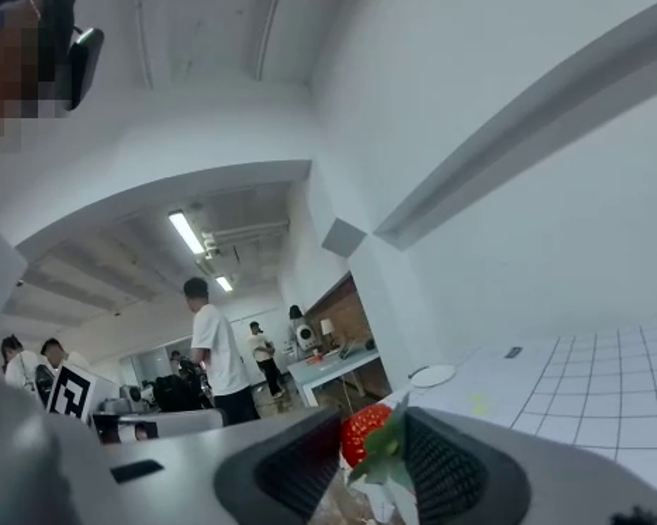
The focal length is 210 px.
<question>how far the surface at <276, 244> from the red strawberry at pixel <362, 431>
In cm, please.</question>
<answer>About 483.3 cm.</answer>
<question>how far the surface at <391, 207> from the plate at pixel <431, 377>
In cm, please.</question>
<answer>About 82.9 cm.</answer>
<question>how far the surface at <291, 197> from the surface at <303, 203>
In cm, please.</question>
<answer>About 56.7 cm.</answer>
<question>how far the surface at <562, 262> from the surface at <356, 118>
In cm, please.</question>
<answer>About 130.1 cm.</answer>
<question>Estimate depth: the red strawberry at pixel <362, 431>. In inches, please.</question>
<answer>About 3.3 in from the camera.</answer>
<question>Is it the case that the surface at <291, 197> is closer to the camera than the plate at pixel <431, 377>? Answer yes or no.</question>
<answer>no</answer>
